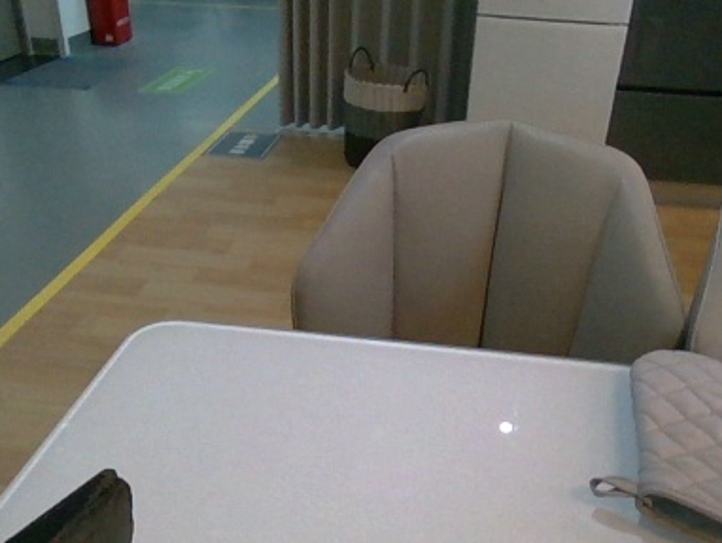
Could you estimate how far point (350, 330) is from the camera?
~90.3 cm.
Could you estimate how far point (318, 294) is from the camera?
~88.5 cm.
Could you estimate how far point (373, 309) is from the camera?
~90.1 cm.
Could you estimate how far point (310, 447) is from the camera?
~65.1 cm.
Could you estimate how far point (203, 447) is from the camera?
~64.8 cm.
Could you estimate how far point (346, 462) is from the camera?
~63.2 cm.
